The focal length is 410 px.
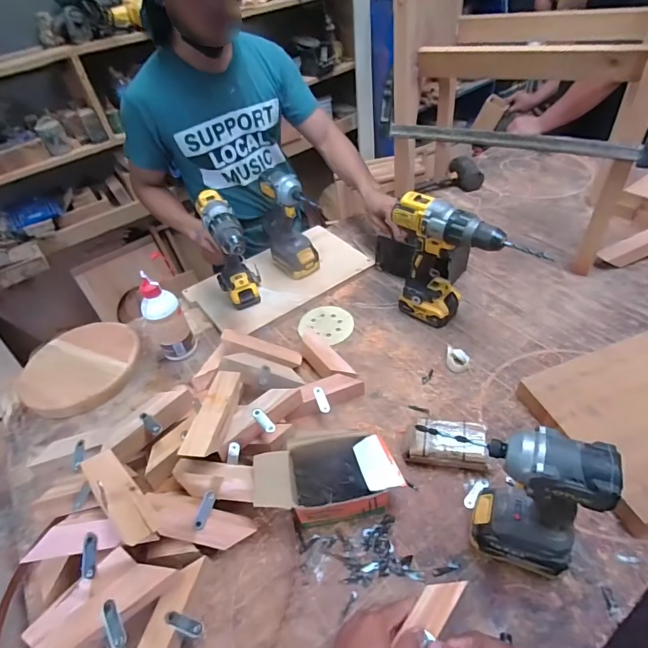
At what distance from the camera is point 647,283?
2.953ft

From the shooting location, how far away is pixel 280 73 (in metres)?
1.046

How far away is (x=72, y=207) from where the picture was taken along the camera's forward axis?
1.586 meters

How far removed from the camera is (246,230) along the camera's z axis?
1183mm

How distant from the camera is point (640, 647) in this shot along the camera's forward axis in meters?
0.990

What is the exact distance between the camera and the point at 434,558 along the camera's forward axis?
57.0 centimetres

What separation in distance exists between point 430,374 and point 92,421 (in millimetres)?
649

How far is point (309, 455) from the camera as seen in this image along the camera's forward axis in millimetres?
644

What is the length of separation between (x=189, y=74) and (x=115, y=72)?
0.728 metres

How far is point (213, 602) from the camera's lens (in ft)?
1.845

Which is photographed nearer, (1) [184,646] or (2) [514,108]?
(1) [184,646]

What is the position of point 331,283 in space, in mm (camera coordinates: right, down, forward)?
(18, -98, 1011)

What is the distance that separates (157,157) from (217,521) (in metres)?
0.879

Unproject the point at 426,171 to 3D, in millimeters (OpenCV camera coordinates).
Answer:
(318, -472, 1281)

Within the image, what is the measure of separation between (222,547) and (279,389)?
0.817 ft

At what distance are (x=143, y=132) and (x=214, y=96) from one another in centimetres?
19.5

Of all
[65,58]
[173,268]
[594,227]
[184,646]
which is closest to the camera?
[184,646]

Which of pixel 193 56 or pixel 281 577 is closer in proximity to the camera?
pixel 281 577

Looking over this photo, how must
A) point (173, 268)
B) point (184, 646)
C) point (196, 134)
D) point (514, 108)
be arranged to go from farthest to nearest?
point (173, 268) → point (514, 108) → point (196, 134) → point (184, 646)

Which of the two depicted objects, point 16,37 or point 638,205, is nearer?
point 638,205

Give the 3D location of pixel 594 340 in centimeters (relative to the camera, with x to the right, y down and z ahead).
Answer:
(53.3, 3.3, 81.8)

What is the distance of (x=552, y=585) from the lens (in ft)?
1.755

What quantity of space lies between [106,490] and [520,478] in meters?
0.502
